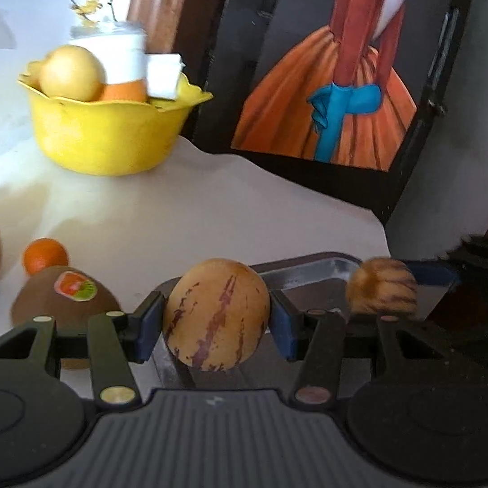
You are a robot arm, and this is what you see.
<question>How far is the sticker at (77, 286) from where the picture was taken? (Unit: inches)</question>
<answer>6 inches</answer>
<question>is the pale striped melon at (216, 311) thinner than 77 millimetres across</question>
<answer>yep</answer>
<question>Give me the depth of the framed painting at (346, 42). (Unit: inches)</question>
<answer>26 inches</answer>
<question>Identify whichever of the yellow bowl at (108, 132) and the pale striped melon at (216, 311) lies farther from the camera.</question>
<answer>the yellow bowl</answer>
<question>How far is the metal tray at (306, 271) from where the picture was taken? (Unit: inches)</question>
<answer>11 inches</answer>
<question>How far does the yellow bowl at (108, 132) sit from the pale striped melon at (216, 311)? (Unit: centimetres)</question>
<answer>22 centimetres</answer>
